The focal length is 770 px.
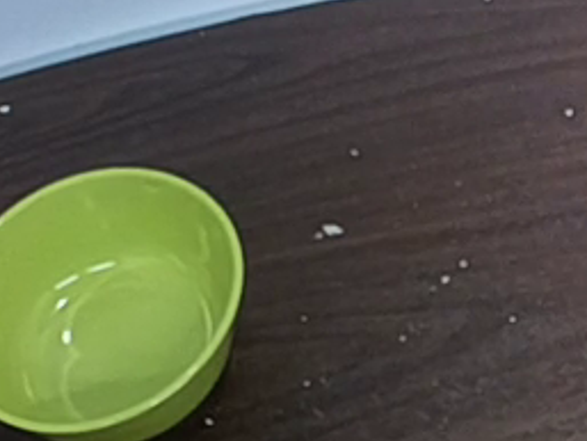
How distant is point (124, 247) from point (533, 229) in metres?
0.17

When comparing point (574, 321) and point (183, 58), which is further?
point (183, 58)

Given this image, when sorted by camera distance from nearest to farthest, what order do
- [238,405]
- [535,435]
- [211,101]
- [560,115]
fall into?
[535,435] < [238,405] < [560,115] < [211,101]

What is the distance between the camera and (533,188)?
1.111 ft

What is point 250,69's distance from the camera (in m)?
0.42

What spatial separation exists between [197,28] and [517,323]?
265 mm

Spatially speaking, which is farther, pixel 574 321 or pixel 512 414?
pixel 574 321

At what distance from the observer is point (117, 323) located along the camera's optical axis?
303mm

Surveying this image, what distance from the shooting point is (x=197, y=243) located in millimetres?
295

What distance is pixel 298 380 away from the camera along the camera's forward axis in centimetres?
29.0

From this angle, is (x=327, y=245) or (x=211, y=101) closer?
(x=327, y=245)

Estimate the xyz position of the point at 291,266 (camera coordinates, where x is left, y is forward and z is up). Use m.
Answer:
(0.001, 0.327, -0.019)

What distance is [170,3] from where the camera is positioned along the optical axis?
0.47 m

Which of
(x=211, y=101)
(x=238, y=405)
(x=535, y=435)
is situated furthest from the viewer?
(x=211, y=101)

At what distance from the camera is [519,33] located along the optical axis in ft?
1.36

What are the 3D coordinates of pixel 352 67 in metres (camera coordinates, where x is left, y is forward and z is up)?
(-0.032, 0.409, 0.083)

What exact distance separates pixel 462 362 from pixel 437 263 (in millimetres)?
48

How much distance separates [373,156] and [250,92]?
83mm

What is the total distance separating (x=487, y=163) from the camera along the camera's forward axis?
35.2 centimetres

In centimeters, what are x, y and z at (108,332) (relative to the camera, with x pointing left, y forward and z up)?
(7.5, 30.2, -4.4)

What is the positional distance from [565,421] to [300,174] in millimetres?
167

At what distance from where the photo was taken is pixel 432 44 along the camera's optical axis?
1.360ft

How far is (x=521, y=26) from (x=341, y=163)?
148mm
